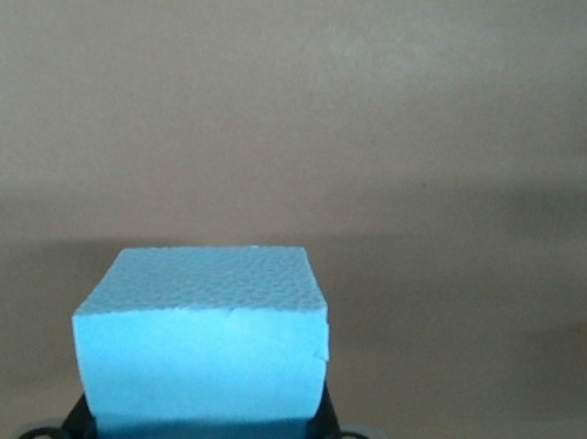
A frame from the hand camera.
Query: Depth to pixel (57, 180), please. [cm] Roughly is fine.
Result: about 26 cm
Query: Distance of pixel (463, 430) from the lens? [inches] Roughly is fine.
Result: about 13 in
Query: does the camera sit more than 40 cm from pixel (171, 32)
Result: no
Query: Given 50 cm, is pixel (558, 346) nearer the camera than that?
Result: yes
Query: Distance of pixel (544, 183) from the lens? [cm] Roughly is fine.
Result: about 32 cm
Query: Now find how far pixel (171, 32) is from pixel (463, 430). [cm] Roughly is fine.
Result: about 28 cm
